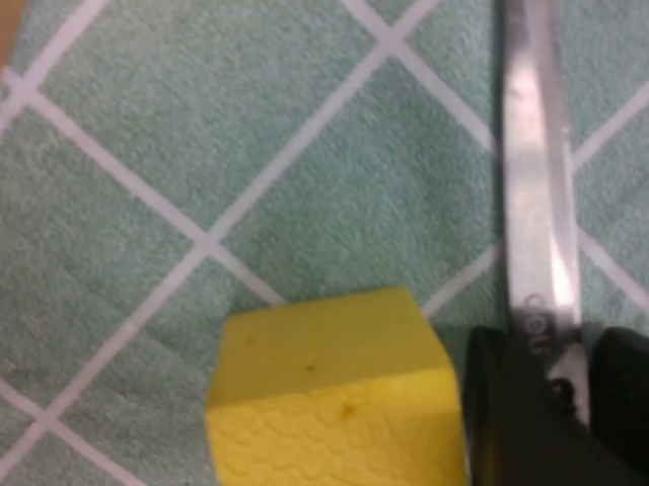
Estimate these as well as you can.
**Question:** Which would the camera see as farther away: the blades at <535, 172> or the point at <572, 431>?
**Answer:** blades at <535, 172>

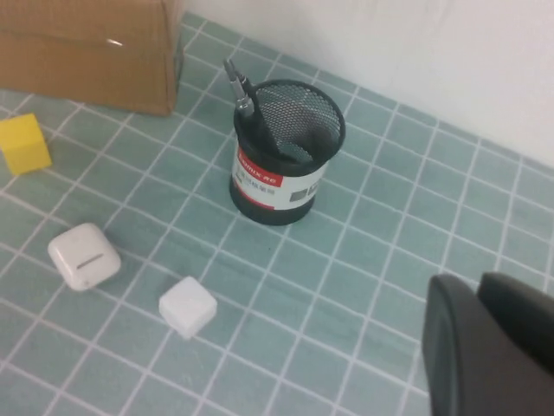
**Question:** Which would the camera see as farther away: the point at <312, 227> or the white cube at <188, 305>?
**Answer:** point at <312, 227>

